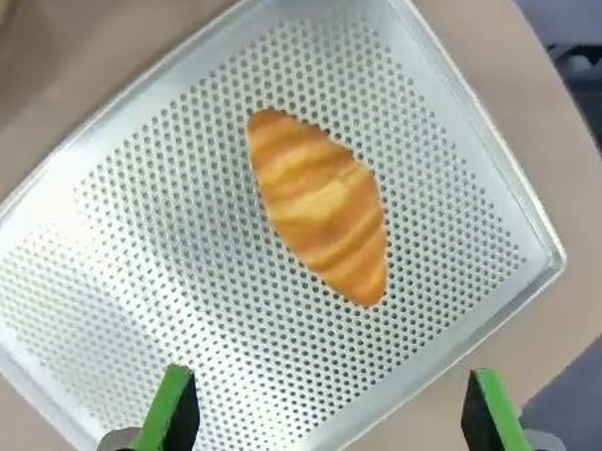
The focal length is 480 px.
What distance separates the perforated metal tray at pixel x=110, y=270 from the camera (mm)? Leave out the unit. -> 317
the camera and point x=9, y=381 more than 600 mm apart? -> Nope
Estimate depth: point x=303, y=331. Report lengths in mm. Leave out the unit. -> 341
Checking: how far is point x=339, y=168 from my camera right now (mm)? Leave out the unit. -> 280
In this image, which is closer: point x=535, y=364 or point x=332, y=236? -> point x=332, y=236
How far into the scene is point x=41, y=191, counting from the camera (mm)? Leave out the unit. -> 301
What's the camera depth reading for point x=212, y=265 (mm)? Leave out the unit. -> 325
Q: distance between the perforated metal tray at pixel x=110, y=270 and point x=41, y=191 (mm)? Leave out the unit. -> 75
